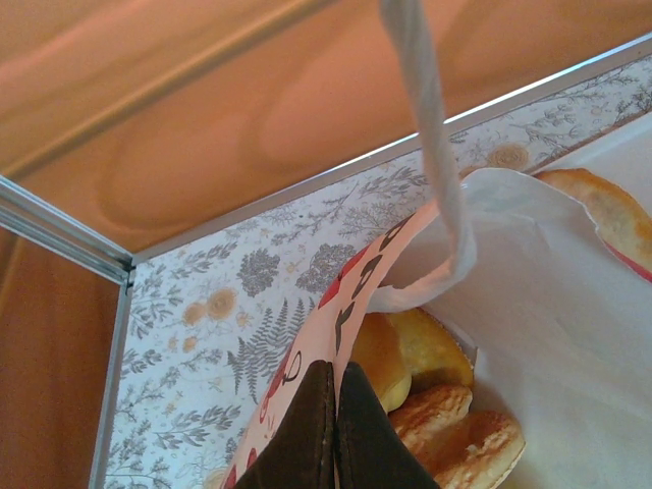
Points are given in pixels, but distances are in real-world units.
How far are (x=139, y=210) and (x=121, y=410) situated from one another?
0.258 m

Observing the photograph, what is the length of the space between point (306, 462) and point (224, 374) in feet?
1.309

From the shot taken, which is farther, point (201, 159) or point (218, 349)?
point (201, 159)

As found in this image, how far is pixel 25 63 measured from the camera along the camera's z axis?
0.370 meters

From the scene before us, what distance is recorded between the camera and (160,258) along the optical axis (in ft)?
1.835

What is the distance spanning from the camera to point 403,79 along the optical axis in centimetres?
43.7

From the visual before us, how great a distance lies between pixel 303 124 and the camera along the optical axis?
1.557 feet

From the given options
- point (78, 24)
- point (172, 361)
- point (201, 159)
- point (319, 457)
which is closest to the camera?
point (319, 457)

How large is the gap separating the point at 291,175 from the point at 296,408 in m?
0.485

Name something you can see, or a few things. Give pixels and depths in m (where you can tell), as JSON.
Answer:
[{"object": "metal rail", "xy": [61, 229], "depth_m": 0.536}, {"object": "paper bag", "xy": [530, 336]}]

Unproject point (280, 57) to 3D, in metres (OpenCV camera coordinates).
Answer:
(-0.047, -0.190, 0.404)

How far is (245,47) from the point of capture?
39.0cm

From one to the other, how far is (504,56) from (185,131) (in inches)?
14.50

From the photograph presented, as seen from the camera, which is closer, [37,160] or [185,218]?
[37,160]

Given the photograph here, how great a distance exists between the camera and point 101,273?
0.595m

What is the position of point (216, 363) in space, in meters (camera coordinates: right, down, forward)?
(-0.121, 0.131, 0.435)

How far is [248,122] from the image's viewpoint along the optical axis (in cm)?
46.1

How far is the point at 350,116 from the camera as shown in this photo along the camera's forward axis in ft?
1.555
